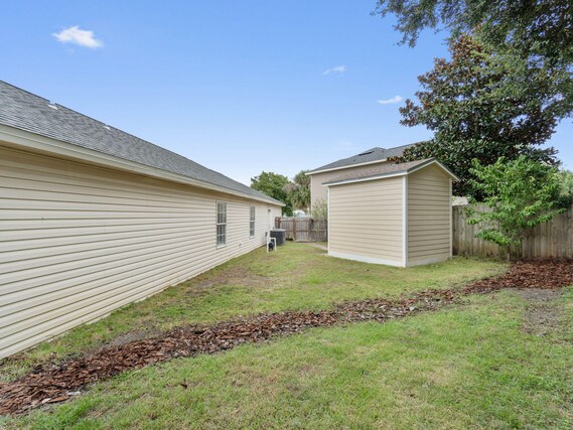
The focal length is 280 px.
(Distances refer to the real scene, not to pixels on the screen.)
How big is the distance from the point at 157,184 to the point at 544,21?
8.42 meters

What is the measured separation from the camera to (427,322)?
13.3 ft

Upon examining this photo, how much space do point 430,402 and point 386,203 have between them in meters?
7.60

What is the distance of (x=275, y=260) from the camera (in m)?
10.6

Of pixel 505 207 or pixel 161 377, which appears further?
pixel 505 207

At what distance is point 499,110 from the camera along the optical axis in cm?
1176

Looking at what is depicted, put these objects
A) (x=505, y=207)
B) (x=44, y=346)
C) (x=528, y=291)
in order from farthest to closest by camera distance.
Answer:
1. (x=505, y=207)
2. (x=528, y=291)
3. (x=44, y=346)

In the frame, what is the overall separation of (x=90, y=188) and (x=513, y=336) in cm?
627

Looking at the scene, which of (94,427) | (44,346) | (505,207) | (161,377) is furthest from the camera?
(505,207)

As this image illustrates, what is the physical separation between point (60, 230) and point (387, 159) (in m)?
17.0

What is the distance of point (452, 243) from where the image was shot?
10.6 metres

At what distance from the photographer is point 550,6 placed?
519 centimetres

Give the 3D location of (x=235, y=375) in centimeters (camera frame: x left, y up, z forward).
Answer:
(51, -158, 270)

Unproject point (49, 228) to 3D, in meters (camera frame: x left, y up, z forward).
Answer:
(3.25, -0.18, 3.65)

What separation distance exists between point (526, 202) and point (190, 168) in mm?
10512

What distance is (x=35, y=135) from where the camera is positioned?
10.5 ft

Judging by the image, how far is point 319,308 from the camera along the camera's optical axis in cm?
481

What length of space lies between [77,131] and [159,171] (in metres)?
1.60

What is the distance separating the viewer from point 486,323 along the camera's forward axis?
394 centimetres

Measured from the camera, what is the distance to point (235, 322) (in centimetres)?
420

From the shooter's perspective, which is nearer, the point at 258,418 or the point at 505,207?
the point at 258,418

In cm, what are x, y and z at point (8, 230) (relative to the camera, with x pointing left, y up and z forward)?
(329, -18, 312)

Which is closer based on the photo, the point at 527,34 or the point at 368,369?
the point at 368,369
